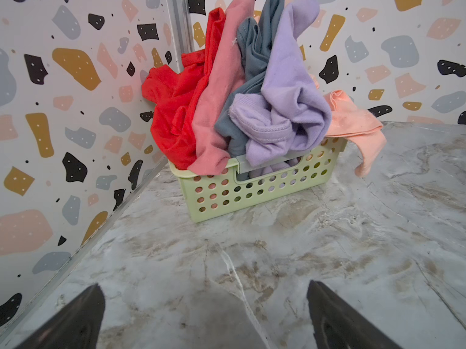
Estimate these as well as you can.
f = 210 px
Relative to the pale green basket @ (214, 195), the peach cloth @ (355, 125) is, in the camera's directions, 129 millimetres to the right, 64 millimetres up and 43 millimetres back.
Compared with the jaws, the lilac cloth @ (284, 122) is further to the right in the image.
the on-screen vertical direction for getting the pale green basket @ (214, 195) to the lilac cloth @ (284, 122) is up
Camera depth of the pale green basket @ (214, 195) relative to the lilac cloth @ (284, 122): farther.
